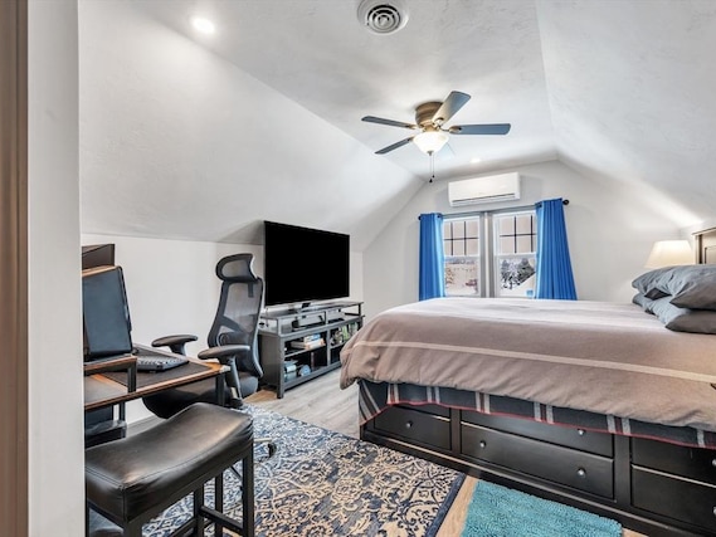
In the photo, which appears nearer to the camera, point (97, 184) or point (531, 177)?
point (97, 184)

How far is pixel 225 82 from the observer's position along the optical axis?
86.2 inches

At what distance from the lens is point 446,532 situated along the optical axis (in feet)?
5.04

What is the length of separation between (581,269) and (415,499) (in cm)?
347

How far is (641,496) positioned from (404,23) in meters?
2.59

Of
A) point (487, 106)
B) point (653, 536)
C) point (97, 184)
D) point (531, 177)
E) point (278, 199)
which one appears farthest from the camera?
point (531, 177)

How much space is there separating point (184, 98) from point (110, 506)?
7.00ft

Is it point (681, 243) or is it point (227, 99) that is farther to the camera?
point (681, 243)

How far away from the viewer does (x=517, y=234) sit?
14.5ft

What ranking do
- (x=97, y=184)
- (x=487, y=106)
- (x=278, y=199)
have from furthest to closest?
(x=278, y=199) > (x=487, y=106) > (x=97, y=184)

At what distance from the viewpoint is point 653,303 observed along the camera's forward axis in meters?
2.17

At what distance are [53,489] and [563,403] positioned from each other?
1893mm

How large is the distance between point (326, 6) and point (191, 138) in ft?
4.22

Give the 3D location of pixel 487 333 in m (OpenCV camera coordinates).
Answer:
(0.75, 0.38, 1.88)

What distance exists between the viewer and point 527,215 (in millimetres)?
4337

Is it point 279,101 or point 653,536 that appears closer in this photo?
point 653,536

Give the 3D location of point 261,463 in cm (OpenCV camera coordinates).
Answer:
(-61, 124, 213)

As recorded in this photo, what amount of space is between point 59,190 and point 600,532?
7.75ft

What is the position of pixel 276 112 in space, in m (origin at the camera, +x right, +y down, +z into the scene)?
(-0.62, -1.19, 2.55)

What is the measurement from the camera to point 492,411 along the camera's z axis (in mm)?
1830

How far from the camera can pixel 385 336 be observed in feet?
7.13

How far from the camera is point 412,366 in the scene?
2.04 m

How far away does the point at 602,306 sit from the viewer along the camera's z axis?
102 inches
